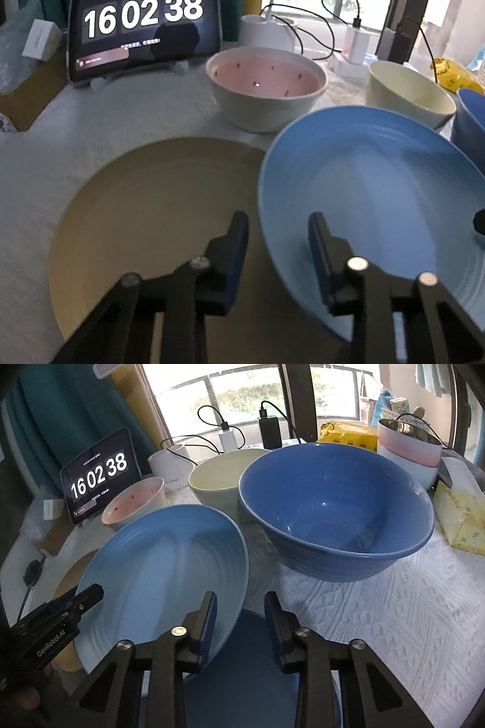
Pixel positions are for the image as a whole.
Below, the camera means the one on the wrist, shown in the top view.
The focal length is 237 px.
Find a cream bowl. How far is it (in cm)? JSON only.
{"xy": [406, 92], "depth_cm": 27.6}
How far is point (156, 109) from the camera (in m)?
0.236
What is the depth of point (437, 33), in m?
1.552
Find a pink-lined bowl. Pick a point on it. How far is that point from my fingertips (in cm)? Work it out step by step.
Where the fingertips would meet: pixel (276, 221), depth ≈ 13.1 cm
Pink-lined bowl: pixel (265, 80), depth ≈ 26.8 cm
Forward = object depth − fingertip depth = 26.8 − 13.1 = 13.7 cm
Right of the fingertips ≈ -1.4 cm
Down from the fingertips ≈ -12.8 cm
Total distance = √(forward² + right² + down²) = √(13.7² + (-1.4)² + (-12.8)²) = 18.8 cm
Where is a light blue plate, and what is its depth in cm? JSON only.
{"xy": [386, 201], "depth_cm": 16.6}
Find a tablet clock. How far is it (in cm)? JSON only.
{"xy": [143, 19], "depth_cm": 25.6}
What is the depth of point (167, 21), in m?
0.274
